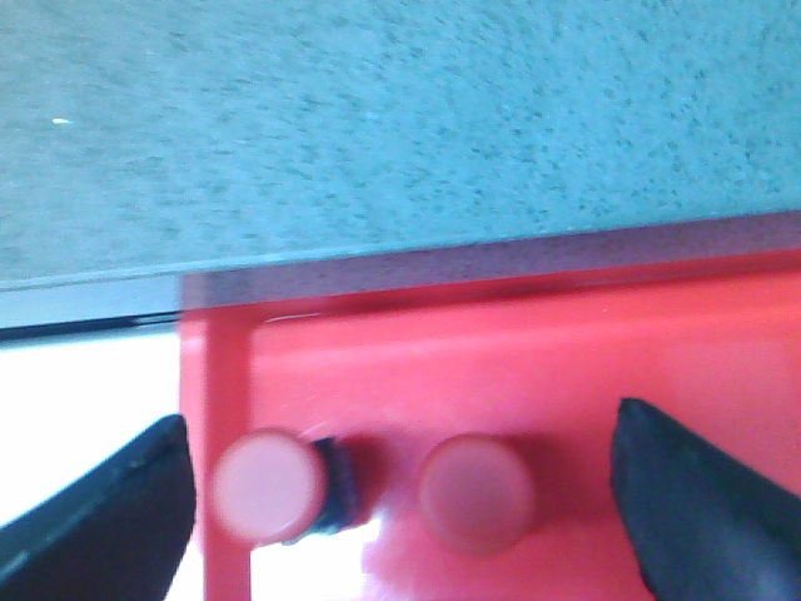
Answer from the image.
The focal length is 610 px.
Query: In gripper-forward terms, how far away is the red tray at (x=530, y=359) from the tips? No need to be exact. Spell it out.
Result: Fifteen centimetres
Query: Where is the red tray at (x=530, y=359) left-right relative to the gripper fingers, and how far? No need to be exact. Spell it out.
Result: Six centimetres right
